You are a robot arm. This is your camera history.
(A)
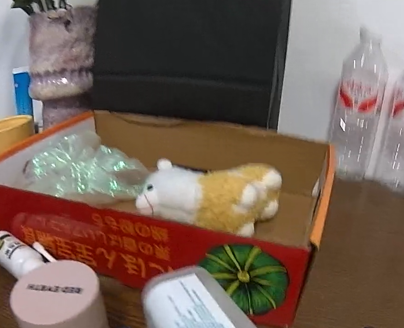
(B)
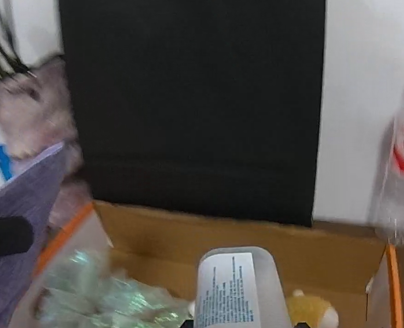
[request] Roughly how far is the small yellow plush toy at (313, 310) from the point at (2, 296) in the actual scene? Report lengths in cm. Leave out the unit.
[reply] 22.7
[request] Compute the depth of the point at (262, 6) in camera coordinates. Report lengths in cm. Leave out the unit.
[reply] 24.5
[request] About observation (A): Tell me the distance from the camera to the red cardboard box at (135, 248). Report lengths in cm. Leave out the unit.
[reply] 22.7
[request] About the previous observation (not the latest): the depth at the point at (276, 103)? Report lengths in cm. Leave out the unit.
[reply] 46.0
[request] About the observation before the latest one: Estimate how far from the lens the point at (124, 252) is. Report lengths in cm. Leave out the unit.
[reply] 23.3
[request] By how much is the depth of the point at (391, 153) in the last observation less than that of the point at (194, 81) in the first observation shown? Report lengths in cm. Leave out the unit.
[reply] 9.3
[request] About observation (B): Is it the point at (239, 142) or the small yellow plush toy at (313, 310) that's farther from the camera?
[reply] point at (239, 142)
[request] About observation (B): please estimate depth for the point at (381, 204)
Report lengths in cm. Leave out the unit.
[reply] 37.7
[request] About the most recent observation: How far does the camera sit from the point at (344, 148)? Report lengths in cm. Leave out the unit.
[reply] 40.0
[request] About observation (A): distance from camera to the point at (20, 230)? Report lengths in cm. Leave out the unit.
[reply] 27.8
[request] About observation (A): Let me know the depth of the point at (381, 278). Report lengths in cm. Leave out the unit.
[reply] 26.3
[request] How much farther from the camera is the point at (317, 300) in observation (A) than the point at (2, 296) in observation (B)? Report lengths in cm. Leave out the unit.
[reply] 9.3
